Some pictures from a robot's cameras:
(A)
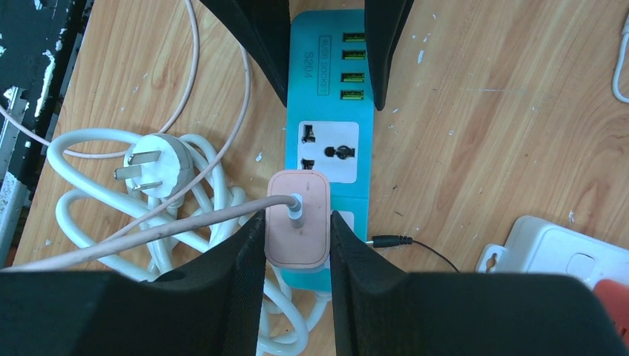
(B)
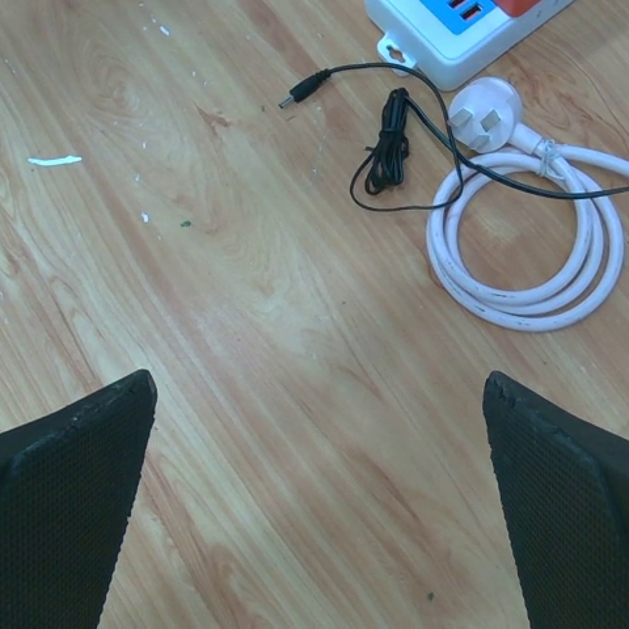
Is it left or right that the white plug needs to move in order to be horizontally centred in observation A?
Right.
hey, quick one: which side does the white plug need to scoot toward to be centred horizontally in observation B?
Left.
